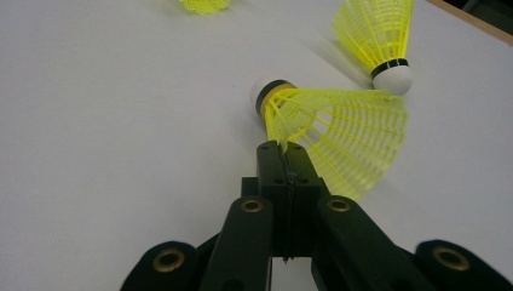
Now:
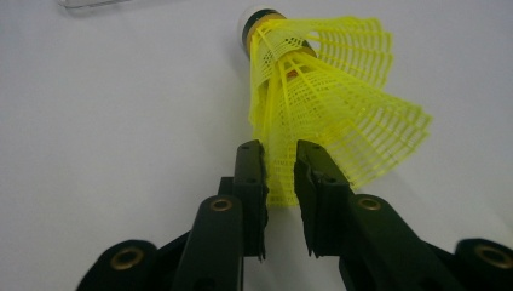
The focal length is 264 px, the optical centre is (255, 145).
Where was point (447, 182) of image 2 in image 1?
[295, 24]
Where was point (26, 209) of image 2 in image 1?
[57, 30]
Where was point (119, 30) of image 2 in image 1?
out of view
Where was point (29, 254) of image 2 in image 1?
[65, 43]
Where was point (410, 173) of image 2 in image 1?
[274, 21]
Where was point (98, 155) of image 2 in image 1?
[93, 13]
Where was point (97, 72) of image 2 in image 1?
out of view
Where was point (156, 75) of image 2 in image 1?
out of view
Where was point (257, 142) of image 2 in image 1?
on the gripper
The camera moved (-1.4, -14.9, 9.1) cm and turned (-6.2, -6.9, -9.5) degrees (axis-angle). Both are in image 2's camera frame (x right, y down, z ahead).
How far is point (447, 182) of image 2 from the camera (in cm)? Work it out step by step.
Match in image 1: (295, 24)
Lens distortion: small
Without the rotation = (295, 24) rotated by (6.2, 6.9, 9.5) degrees = (356, -5)
Disparity in y = -5 − 182 = -187 px
Pixels from centre = -5 − 145 = -150 px
Depth = (focal length × move down − pixels from centre × move ahead) / disparity = (264 × (-14.9) − (-150) × 9.1) / (-187) = (-3933.6 − (-1365)) / (-187) = -2568.6 / (-187) = 13.7 cm
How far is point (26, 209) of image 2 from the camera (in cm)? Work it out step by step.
Match in image 1: (57, 30)
Lens distortion: small
Without the rotation = (57, 30) rotated by (6.2, 6.9, 9.5) degrees = (116, -24)
Disparity in y = -24 − 209 = -233 px
Pixels from centre = -24 − 145 = -169 px
Depth = (focal length × move down − pixels from centre × move ahead) / disparity = (264 × (-14.9) − (-169) × 9.1) / (-233) = (-3933.6 − (-1537.9)) / (-233) = -2395.7 / (-233) = 10.3 cm
